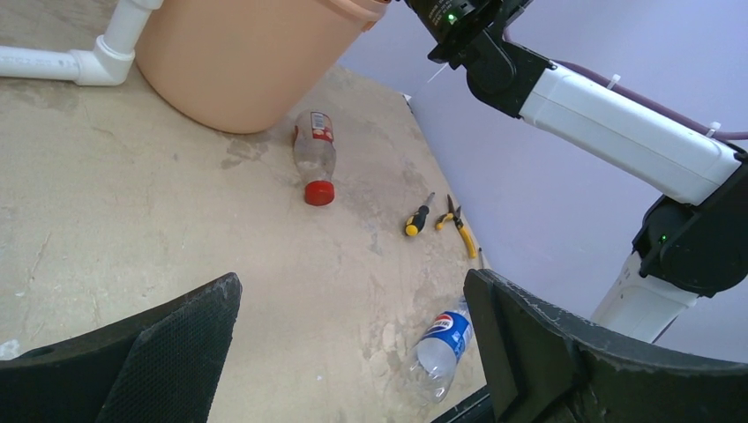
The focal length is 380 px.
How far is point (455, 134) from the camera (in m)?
0.979
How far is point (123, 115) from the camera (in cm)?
40.4
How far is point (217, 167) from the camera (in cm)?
45.5
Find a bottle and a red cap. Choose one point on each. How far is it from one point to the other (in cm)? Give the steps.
Bottle: at (312, 141), depth ≈ 54.4 cm
Red cap: at (320, 189), depth ≈ 51.8 cm
Gap across the image ≈ 7.3 cm
Depth gap = 54.4 − 51.8 = 2.6 cm
Distance = √(gap across the image² + depth gap²) = √(7.3² + 2.6²) = 7.7 cm
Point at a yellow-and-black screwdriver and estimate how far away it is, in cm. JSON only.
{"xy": [416, 220], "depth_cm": 66.7}
